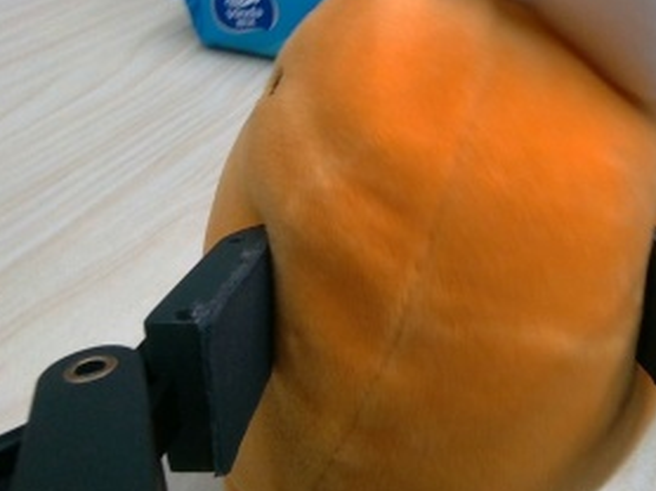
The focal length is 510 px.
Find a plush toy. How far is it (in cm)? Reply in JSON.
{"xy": [458, 168], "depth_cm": 7.2}
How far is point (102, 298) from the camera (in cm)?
18.1
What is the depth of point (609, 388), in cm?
8.3
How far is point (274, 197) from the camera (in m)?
0.08
